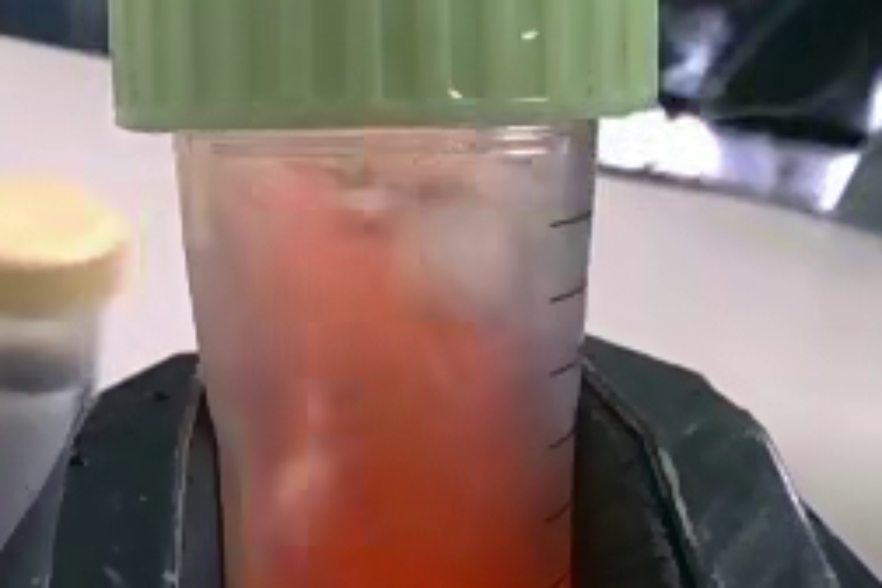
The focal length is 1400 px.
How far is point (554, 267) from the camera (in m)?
0.081
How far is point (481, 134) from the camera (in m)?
0.076
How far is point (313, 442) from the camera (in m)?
0.080
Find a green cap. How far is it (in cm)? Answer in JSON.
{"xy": [372, 12], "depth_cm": 7.3}
